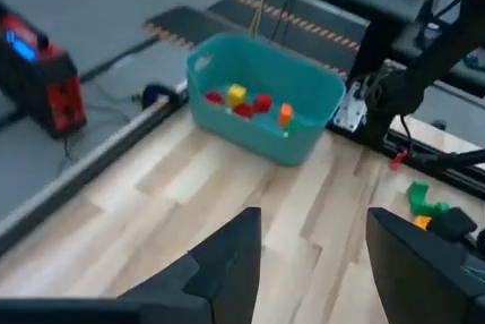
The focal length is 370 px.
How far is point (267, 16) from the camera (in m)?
3.031
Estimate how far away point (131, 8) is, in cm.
265.9
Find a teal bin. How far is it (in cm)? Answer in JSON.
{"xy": [232, 59], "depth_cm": 75.9}
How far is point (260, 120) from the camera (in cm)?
75.1
